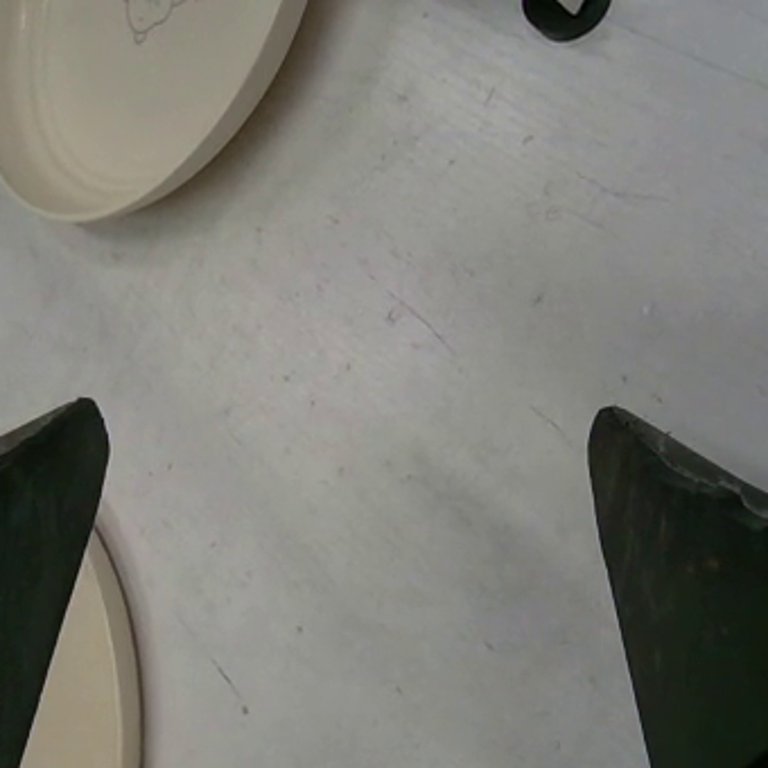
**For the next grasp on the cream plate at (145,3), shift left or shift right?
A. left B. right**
A.

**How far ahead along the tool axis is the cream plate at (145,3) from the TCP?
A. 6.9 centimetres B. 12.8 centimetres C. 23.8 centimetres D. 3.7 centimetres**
C.

